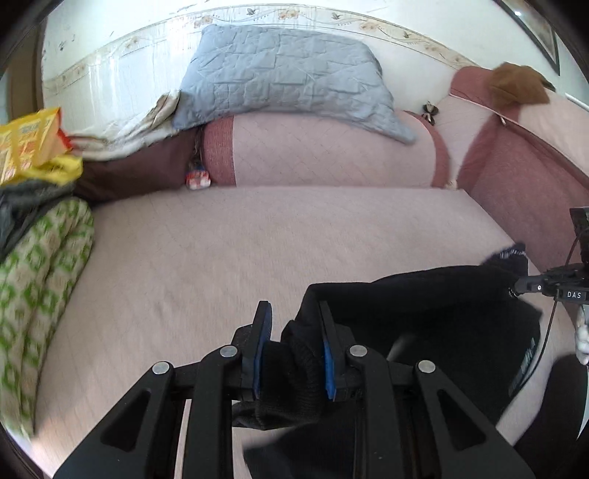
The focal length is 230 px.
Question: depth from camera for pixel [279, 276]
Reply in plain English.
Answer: It's roughly 32.8 cm from the lens.

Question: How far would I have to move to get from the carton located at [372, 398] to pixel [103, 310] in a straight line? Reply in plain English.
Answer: The camera can't see the carton from here.

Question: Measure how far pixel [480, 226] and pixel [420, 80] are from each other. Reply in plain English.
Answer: Close to 62.3 cm.

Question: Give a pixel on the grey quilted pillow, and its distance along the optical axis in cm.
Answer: [284, 70], 42.6 cm

